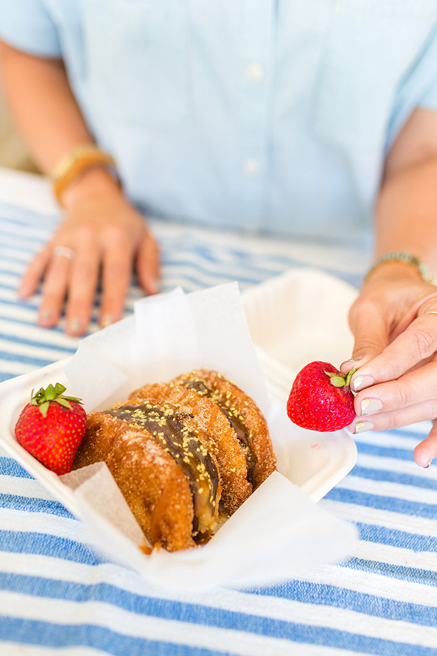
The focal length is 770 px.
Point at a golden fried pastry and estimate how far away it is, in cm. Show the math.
Pixel: (156, 469)
Opposite edges: (109, 408), (208, 535)
Apparent size = √((208 − 109)² + (535 − 408)²) = 161 px
Actual size ≈ 7.7 cm
Depth = focal length × actual size / apparent size = 770 × 7.7 / 161 = 36.8 cm
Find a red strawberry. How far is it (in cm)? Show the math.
Pixel: (52, 427)
Opposite edges: (50, 385), (54, 471)
Apparent size = √((54 − 50)² + (471 − 385)²) = 86 px
Actual size ≈ 4.2 cm
Depth = focal length × actual size / apparent size = 770 × 4.2 / 86 = 37.6 cm
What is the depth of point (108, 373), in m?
0.433
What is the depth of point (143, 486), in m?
0.365
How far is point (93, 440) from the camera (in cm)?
38.6
